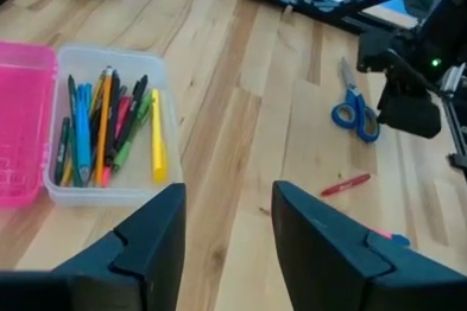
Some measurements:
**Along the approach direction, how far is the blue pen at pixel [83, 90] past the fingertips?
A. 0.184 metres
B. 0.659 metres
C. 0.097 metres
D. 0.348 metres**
D. 0.348 metres

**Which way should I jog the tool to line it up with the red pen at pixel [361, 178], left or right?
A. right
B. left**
A. right

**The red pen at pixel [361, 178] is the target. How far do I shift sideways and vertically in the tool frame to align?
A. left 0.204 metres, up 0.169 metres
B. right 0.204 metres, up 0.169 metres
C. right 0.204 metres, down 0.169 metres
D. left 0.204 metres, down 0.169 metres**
C. right 0.204 metres, down 0.169 metres

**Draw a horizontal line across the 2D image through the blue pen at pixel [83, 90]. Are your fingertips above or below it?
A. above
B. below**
B. below

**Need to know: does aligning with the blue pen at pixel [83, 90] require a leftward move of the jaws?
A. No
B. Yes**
B. Yes

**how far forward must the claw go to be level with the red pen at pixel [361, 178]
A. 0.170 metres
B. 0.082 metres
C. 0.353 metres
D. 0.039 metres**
C. 0.353 metres

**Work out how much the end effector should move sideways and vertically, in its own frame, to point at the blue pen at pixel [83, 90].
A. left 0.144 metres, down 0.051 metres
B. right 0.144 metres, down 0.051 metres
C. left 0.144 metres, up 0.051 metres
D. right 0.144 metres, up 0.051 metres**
A. left 0.144 metres, down 0.051 metres

